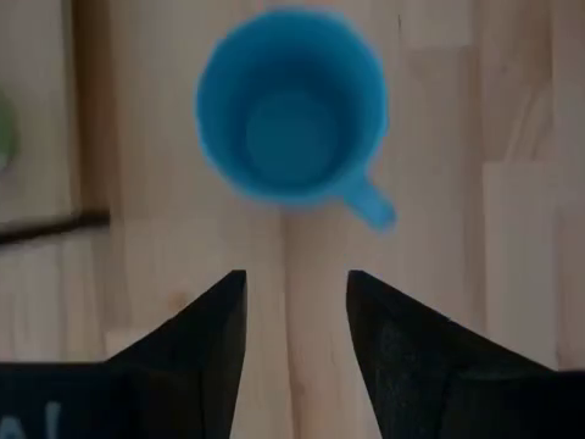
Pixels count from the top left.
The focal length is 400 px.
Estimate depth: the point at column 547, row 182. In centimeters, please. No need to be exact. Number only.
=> 27
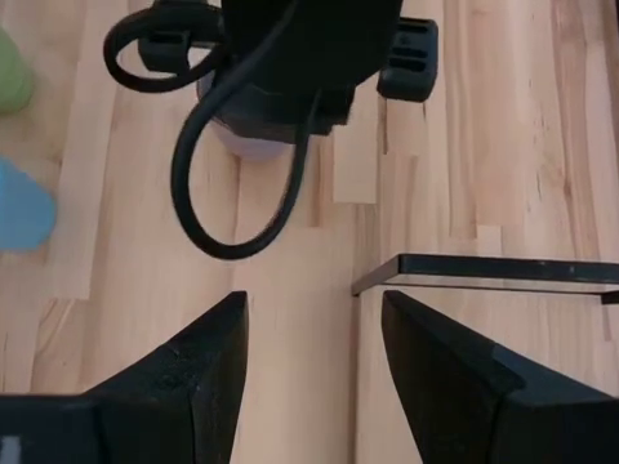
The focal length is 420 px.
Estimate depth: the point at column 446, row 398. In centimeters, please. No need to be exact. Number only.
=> 8
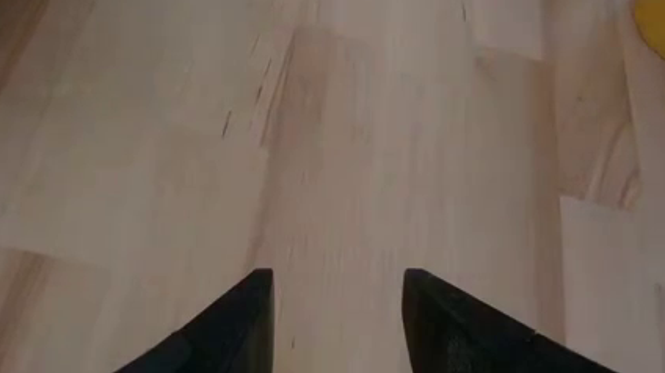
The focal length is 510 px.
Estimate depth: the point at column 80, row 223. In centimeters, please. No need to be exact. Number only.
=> 19
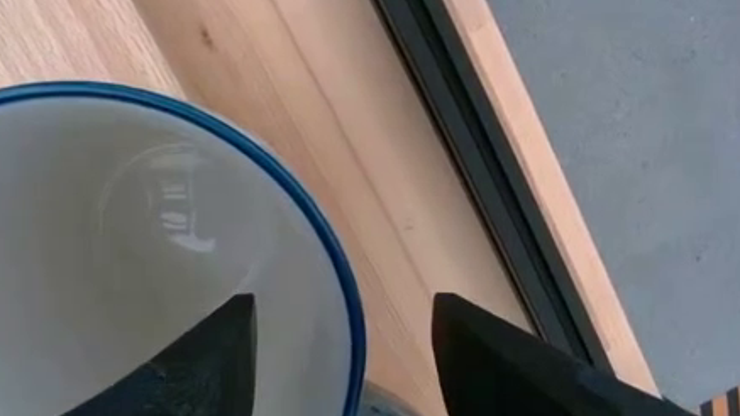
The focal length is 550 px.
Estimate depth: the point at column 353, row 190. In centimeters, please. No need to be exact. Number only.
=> 24
